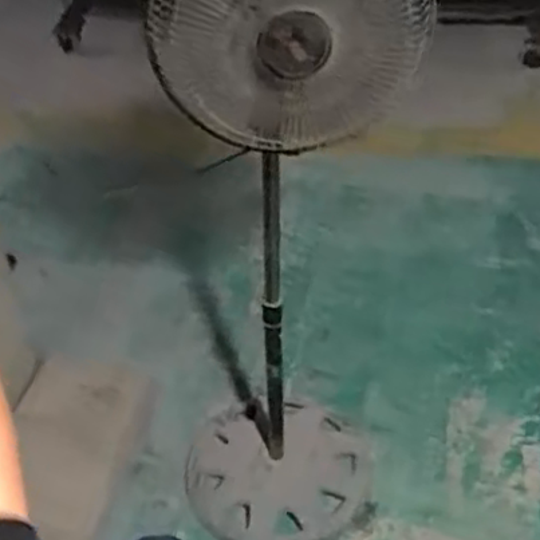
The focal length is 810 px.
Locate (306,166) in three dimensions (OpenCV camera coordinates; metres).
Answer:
(0.092, -0.263, 2.040)

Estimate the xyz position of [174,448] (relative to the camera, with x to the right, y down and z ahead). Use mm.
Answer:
(-164, 305, 1420)

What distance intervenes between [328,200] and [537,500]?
863mm

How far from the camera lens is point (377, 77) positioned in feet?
2.666

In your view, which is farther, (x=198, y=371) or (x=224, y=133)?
(x=198, y=371)

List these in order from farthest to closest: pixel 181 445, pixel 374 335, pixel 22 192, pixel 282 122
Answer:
pixel 22 192, pixel 374 335, pixel 181 445, pixel 282 122

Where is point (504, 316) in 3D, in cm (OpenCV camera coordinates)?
(47.8, 9.5, 164.8)

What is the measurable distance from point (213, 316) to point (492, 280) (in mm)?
596

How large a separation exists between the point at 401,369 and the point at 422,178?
1.997 feet

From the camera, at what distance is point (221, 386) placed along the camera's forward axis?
152.6 centimetres

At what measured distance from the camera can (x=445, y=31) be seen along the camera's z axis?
8.103 feet

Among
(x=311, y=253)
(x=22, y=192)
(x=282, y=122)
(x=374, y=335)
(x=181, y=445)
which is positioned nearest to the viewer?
(x=282, y=122)

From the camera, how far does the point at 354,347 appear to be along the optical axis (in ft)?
5.166

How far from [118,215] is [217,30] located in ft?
5.070

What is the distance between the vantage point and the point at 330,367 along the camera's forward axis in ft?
5.029

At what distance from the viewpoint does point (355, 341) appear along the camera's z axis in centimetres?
159.4

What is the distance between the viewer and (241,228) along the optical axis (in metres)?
1.954

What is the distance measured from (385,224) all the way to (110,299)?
641mm

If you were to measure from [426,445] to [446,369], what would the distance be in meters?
0.176

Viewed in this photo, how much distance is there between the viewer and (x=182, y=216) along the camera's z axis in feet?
7.062

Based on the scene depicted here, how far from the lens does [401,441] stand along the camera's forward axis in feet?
4.681

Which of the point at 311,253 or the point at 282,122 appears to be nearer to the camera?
the point at 282,122

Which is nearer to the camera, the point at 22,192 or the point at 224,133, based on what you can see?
the point at 224,133
